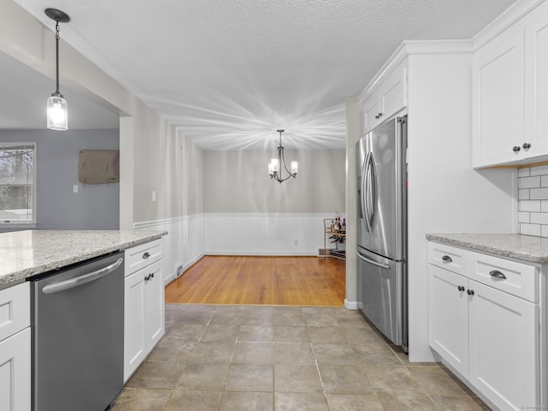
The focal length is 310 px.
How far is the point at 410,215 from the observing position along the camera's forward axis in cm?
222

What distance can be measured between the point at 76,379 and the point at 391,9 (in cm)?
248

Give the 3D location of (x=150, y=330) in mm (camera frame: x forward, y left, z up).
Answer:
(2103, 844, -855)

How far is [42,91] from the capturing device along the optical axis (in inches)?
127

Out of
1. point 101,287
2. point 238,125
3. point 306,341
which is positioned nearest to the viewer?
point 101,287

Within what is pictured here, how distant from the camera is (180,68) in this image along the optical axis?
2.57 metres

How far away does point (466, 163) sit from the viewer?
86.9 inches

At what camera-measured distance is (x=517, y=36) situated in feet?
5.99

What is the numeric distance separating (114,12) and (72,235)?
1423 mm

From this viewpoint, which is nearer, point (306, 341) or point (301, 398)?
point (301, 398)

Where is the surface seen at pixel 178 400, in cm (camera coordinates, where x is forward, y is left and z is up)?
(172, 53, -108)

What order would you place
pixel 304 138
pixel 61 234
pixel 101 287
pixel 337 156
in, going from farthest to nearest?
pixel 337 156, pixel 304 138, pixel 61 234, pixel 101 287

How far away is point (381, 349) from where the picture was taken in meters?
2.35

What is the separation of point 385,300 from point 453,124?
136 centimetres

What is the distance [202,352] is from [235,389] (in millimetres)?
520

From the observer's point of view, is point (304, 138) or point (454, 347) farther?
point (304, 138)

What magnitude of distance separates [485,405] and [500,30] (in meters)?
2.17

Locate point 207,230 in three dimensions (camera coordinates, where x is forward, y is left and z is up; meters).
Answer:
(6.43, 1.39, -0.52)

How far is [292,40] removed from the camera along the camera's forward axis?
7.15 ft

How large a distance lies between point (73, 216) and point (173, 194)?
1.75 meters

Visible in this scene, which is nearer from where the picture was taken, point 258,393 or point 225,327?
point 258,393

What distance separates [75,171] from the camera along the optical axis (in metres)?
4.81

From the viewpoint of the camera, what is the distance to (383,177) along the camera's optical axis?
244 centimetres
